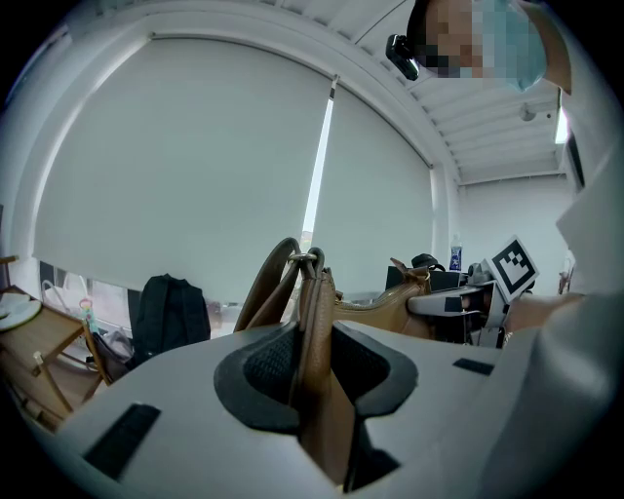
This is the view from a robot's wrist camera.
Along the viewing direction, how far away is point (237, 251)? Approximately 653 millimetres.
Along the viewing direction, how far away is point (251, 144)? Approximately 647 millimetres.
Along the viewing direction, how far away is the bag at (390, 307)? Approximately 169 millimetres.
